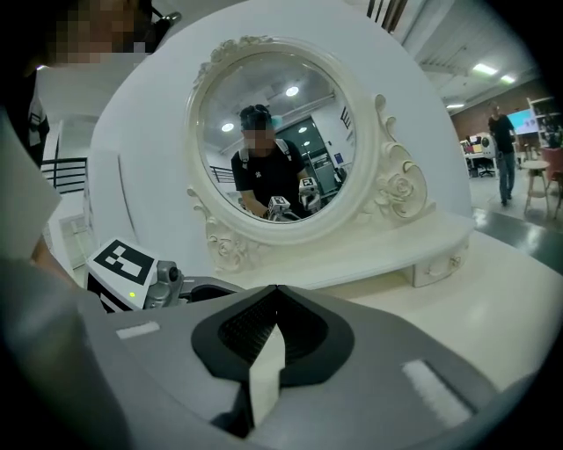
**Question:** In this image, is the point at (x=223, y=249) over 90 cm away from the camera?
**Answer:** no

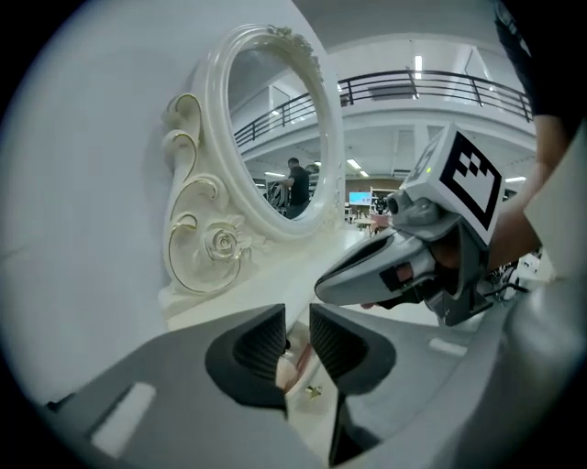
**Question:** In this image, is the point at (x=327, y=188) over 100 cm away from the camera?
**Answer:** no

